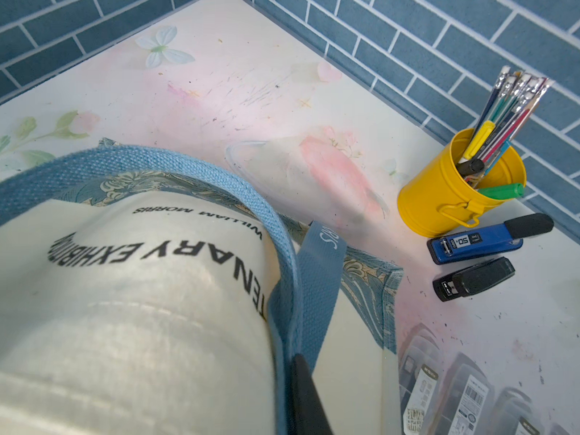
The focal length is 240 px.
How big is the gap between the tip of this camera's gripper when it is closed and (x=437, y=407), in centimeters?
30.8

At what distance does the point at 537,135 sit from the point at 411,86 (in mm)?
203

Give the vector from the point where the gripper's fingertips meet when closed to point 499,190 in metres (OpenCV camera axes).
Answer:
(0.241, -0.082, 0.198)

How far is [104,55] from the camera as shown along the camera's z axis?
0.442 metres

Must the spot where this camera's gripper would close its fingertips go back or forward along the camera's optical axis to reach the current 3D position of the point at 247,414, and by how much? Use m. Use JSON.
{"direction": "back", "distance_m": 0.026}

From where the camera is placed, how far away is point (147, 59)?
45.7 cm

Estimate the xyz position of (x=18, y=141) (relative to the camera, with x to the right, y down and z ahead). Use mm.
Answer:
(-420, -109, 354)

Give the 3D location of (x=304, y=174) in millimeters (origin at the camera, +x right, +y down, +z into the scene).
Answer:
(22, -65, 407)

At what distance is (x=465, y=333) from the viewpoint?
346 mm

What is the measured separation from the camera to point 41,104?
1.267 ft

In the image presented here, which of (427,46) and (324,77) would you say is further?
(324,77)

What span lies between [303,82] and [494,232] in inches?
15.68

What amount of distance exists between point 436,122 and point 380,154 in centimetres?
13.7

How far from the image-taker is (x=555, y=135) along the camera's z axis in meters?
0.384

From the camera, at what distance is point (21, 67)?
1.293 feet

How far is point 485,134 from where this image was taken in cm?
29.4

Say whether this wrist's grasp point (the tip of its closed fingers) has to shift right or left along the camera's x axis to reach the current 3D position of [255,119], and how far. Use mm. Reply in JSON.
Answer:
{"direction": "left", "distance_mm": 59}

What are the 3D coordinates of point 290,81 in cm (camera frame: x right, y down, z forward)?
(0.0, -25.0, 49.1)

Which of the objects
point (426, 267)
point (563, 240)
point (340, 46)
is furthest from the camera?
point (340, 46)

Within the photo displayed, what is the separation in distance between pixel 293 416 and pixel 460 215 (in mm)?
343

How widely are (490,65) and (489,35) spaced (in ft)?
0.123

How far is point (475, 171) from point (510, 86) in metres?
0.085

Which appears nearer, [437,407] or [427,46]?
[437,407]

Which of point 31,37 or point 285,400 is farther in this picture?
point 31,37

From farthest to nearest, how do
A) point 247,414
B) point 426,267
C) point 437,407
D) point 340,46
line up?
1. point 340,46
2. point 426,267
3. point 437,407
4. point 247,414

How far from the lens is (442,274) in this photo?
37.4 cm

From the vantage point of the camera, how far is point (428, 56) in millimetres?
439
